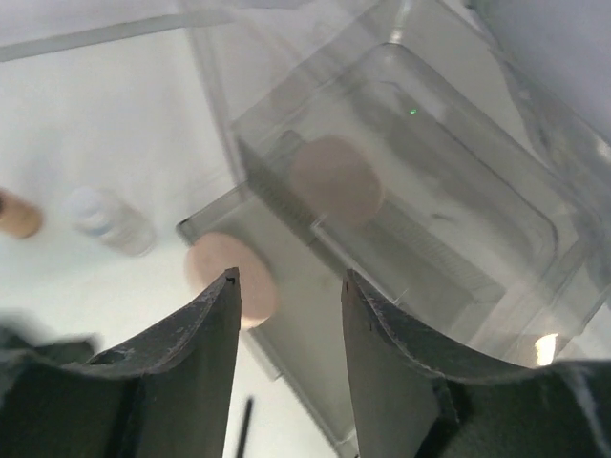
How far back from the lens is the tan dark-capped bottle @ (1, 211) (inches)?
around 14 inches
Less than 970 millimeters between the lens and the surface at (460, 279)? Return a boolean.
true
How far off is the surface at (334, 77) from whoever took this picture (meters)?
around 0.46 meters
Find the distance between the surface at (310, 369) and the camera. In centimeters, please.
around 38 centimeters
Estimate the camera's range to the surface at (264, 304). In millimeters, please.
around 357 millimeters
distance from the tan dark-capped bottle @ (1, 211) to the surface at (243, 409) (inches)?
around 11 inches
